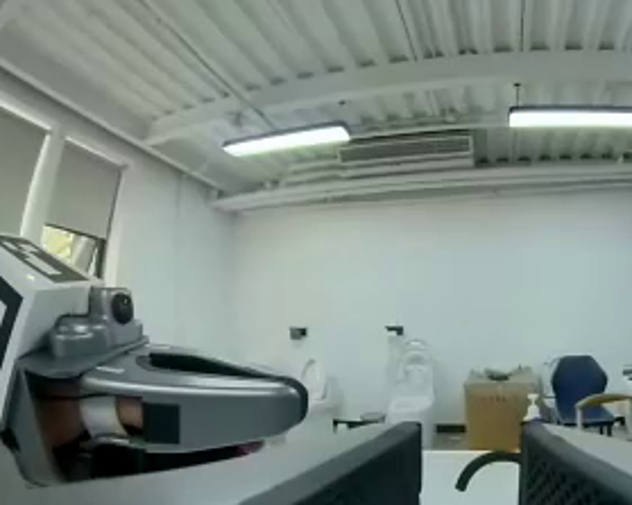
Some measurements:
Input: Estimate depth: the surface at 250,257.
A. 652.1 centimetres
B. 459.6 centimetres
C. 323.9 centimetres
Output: B.
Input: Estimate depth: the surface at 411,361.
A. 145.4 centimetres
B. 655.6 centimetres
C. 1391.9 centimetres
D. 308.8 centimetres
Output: D.
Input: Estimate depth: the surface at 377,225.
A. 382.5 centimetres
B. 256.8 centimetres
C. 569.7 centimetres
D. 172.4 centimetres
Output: A.
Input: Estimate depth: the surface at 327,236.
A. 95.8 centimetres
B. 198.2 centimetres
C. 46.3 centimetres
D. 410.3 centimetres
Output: D.
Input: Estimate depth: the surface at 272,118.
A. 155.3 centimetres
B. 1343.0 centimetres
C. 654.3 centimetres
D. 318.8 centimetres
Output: D.
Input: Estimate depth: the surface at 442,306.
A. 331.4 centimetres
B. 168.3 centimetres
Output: A.
